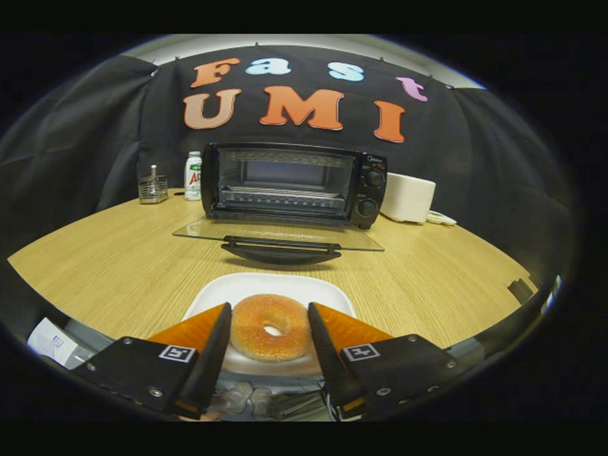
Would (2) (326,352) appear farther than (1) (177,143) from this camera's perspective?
No

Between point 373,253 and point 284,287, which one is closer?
point 284,287

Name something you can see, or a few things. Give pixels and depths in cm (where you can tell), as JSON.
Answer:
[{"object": "white appliance", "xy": [408, 198], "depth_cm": 49.4}, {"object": "black toaster oven", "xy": [295, 184]}, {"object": "white bottle", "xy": [193, 177], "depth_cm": 53.8}, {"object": "sugared donut", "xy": [270, 326], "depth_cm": 13.6}, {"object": "small metal holder", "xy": [153, 188], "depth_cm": 49.2}, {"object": "paper box", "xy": [51, 342]}]

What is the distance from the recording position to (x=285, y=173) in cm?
52.7

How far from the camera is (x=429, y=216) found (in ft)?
1.90

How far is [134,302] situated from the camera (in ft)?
0.45

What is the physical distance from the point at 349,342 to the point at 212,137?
108.6cm

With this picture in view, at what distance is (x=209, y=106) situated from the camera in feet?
2.59

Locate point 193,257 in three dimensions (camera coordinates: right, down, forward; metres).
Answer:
(-0.153, 0.048, 0.252)

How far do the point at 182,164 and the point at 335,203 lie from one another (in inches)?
36.11

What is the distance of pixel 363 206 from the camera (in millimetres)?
380

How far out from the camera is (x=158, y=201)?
0.51 meters

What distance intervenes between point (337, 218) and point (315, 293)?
0.750 ft

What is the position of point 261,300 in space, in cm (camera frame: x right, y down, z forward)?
(-3.2, 6.6, 15.0)

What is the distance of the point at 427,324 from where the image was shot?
15.9cm

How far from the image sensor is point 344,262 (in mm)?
286

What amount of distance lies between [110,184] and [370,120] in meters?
1.41

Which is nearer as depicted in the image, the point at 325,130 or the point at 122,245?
the point at 122,245
